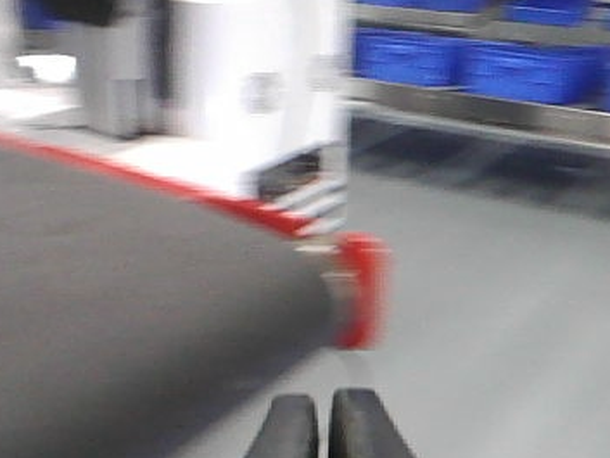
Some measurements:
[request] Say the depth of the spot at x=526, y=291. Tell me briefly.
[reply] In this image, the depth of the spot at x=526, y=291 is roughly 7.7 feet.
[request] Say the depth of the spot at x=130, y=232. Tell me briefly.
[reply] In this image, the depth of the spot at x=130, y=232 is roughly 2.1 feet.
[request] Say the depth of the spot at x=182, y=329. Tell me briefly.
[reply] In this image, the depth of the spot at x=182, y=329 is roughly 1.7 feet.
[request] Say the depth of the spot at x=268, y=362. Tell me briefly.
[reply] In this image, the depth of the spot at x=268, y=362 is roughly 1.9 feet.
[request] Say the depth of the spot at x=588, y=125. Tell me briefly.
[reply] In this image, the depth of the spot at x=588, y=125 is roughly 8.9 feet.
